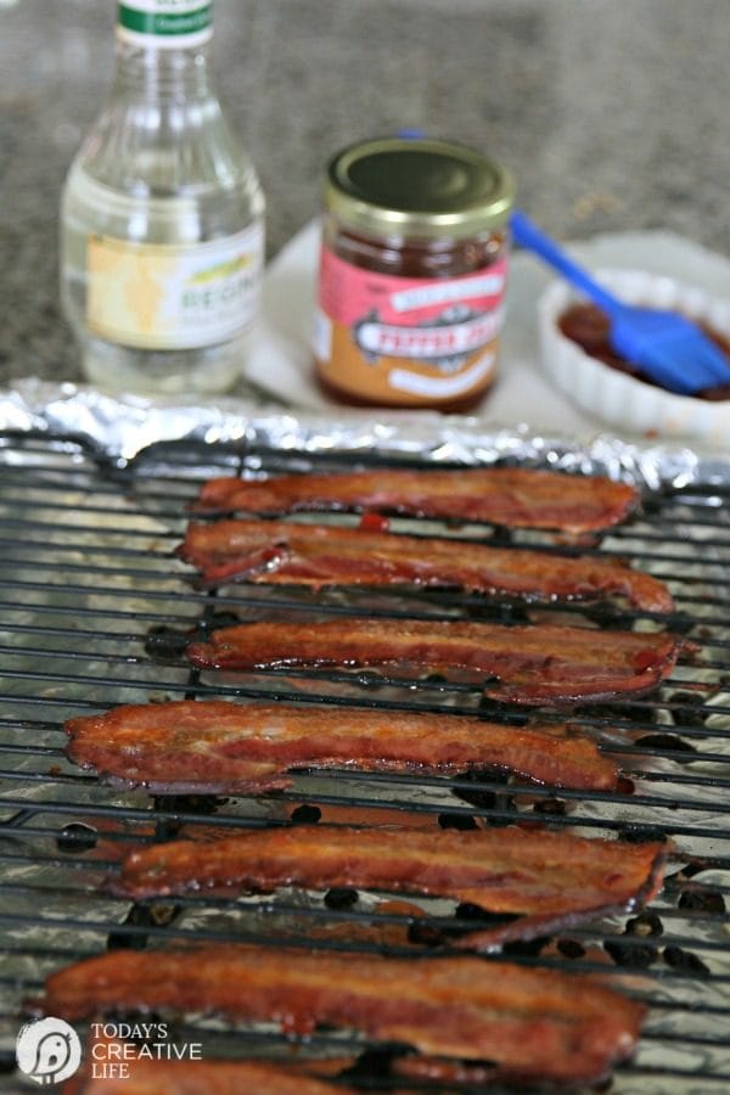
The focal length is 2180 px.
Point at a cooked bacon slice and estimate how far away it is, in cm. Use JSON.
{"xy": [372, 1004], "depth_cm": 61.6}
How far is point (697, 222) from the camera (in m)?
1.074
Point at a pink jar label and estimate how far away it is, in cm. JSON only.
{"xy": [408, 332], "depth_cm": 84.1}
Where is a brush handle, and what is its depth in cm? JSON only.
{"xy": [560, 260], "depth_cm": 92.4}
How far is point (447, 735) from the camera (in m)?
0.691
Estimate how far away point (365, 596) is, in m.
0.771
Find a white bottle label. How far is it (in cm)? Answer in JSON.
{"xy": [173, 290], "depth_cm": 82.4}
